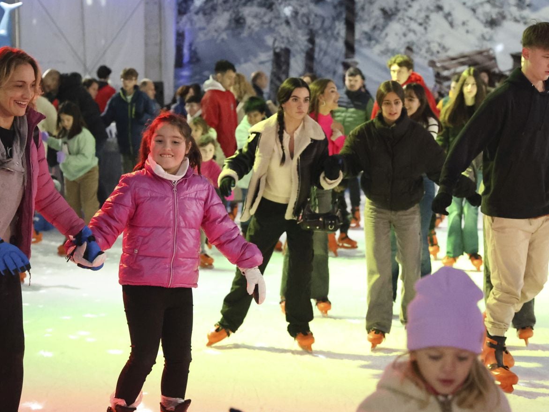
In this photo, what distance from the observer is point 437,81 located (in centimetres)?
1743

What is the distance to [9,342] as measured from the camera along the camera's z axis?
337cm

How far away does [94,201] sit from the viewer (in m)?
8.74

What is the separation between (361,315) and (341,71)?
12.2 metres

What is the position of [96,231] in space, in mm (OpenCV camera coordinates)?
(-639, 91, 3552)

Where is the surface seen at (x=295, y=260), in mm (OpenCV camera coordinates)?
(112, 291, 5300)

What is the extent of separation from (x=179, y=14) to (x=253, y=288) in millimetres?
15065

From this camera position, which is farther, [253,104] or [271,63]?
[271,63]

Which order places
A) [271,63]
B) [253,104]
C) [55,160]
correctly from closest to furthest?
[253,104]
[55,160]
[271,63]

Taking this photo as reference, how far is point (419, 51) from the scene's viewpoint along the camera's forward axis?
17.6 meters

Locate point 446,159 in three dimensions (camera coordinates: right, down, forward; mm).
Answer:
(776, -212, 4417)

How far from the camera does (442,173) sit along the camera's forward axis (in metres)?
4.42

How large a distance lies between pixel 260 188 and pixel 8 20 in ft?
31.8

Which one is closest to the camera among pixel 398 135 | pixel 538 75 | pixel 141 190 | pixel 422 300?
pixel 422 300

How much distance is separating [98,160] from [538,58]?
19.7ft

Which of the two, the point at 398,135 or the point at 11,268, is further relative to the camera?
the point at 398,135

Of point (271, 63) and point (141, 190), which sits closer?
point (141, 190)

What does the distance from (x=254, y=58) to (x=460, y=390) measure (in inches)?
654

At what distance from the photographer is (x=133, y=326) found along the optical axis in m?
3.57

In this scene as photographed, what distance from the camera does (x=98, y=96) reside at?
38.5 ft

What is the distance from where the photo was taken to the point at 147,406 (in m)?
4.29

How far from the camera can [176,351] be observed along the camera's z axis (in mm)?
3653

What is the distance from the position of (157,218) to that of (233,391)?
1219mm
